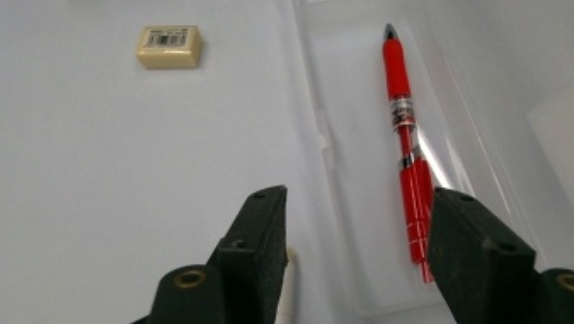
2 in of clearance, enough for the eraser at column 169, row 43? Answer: yes
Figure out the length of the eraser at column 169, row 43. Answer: approx. 1.4 in
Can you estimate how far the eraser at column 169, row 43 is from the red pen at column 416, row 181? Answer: approx. 6.1 in
